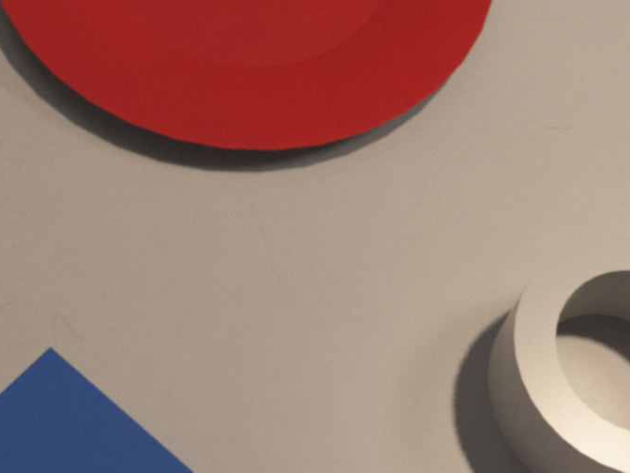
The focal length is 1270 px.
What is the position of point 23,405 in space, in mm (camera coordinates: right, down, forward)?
(-106, 61, 465)

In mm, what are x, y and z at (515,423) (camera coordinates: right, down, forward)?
(87, 81, 553)

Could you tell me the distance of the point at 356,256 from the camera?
0.603 meters

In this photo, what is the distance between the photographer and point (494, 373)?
1.871 ft

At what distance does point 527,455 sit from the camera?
55.7cm

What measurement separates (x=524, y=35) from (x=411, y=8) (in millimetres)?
64

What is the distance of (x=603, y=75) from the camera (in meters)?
0.668

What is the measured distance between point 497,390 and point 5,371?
21.6cm

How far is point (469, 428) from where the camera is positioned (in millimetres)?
570

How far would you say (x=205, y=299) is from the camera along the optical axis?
1.916ft

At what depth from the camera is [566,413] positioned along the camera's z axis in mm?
526

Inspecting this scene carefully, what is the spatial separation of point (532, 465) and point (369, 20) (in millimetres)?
246

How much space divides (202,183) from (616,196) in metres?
0.206

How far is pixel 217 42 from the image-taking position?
0.645 meters

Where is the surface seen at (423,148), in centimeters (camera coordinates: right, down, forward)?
(5.4, -4.4, 63.5)

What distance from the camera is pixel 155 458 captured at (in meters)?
0.461

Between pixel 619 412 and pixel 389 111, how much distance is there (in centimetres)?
18.1
